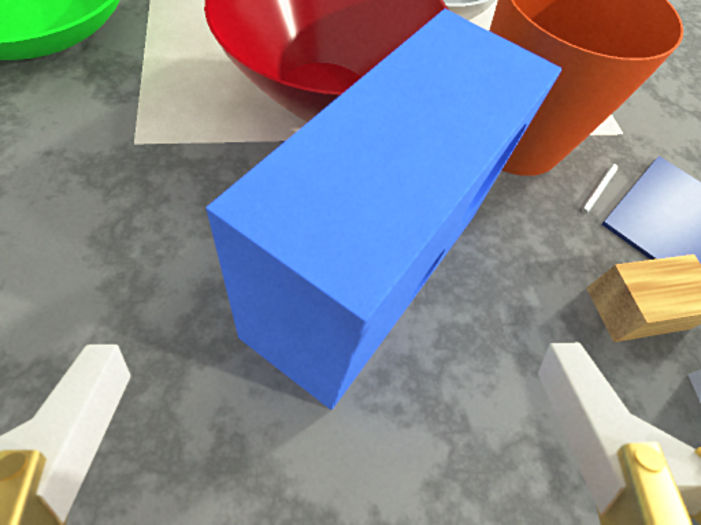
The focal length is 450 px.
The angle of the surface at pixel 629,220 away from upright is 90 degrees.
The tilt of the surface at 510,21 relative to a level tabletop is 86 degrees.
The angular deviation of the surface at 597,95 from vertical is 6 degrees.
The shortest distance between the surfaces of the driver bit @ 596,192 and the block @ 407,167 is 71 millimeters.
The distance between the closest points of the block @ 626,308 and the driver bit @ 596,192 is 47 millimeters.
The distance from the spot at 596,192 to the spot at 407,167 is 195 millimeters.
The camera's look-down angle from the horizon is 59 degrees.
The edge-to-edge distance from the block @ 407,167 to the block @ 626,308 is 72 millimeters.
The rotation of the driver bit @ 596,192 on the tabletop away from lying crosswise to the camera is 51 degrees.
